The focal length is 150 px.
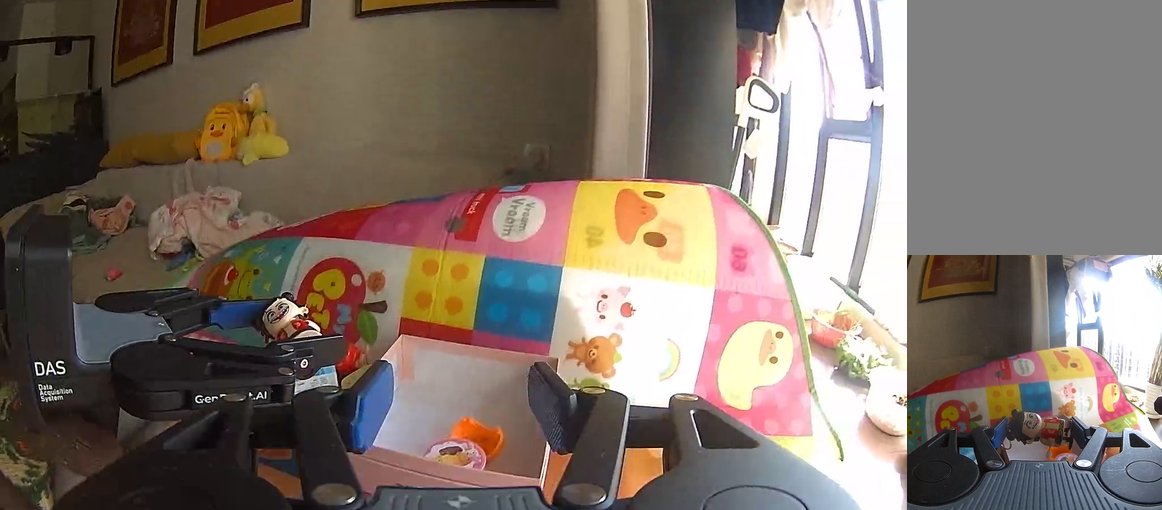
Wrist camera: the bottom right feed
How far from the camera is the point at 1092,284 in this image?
1.91 m

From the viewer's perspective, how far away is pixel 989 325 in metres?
1.16

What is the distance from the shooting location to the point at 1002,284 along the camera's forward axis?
108.2cm

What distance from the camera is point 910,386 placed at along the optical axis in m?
0.82

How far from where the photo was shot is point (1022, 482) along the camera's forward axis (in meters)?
0.05

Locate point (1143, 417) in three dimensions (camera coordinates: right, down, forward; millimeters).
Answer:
(485, 158, 534)

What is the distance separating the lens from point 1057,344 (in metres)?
1.08

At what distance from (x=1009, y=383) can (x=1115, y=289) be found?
2.56 metres

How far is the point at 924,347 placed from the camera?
0.99 meters

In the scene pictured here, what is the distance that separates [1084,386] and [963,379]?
0.42 meters

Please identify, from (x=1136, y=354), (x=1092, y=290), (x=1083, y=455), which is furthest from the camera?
(x=1092, y=290)

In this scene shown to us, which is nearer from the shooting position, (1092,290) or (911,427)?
(911,427)

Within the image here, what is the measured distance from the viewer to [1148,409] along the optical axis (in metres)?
1.34

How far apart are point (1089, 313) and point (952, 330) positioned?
2.22 meters

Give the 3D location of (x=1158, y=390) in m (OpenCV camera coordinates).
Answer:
(1.306, 0.079, 1.216)

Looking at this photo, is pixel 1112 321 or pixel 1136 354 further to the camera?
pixel 1112 321

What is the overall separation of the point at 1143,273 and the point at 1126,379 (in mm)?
1756

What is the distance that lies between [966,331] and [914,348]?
1.628ft

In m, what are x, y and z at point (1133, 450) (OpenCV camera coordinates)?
(0.052, 0.036, 0.062)

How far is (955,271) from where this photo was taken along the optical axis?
904 mm

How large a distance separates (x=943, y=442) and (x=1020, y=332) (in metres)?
0.84

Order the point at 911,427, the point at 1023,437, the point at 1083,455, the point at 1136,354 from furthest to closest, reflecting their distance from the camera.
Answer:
the point at 1136,354, the point at 911,427, the point at 1023,437, the point at 1083,455

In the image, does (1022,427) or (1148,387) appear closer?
(1022,427)
